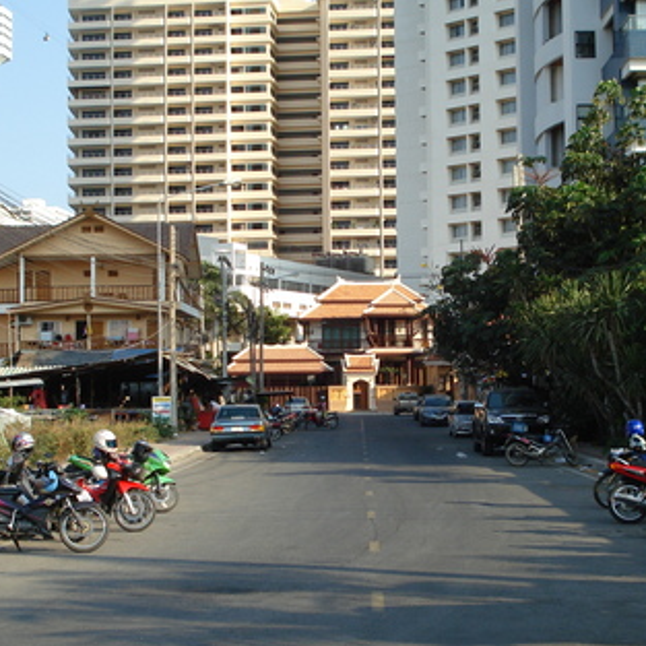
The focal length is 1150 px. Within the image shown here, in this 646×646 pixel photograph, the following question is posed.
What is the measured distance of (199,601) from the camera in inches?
421

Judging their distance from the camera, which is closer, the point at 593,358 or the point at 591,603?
the point at 591,603

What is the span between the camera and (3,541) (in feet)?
49.2

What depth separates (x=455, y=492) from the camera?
21.1 meters

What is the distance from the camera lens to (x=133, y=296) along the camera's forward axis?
2350 inches

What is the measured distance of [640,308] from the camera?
2806 cm

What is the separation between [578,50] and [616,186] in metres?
25.8

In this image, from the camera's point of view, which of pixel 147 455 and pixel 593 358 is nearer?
pixel 147 455

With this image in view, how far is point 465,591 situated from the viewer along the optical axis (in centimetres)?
1090

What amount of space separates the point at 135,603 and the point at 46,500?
155 inches

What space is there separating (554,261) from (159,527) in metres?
20.1

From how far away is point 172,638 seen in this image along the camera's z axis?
899 centimetres

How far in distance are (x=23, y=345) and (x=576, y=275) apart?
34905mm

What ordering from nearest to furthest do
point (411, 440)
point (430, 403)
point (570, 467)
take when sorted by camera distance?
point (570, 467)
point (411, 440)
point (430, 403)

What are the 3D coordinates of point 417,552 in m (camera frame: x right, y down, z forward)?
(1.13, 2.72, 13.54)

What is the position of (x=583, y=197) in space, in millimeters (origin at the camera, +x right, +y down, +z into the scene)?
(7355, -3558, 32233)

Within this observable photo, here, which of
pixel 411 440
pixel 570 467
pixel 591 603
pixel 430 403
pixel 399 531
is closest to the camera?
pixel 591 603

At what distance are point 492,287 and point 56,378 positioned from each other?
1820 centimetres

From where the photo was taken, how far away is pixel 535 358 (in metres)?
32.5

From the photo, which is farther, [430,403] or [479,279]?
[430,403]

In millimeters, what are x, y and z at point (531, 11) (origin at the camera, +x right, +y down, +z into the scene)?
(12512, -18689, 68623)

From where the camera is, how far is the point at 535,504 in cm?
1899

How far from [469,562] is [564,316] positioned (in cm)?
1681
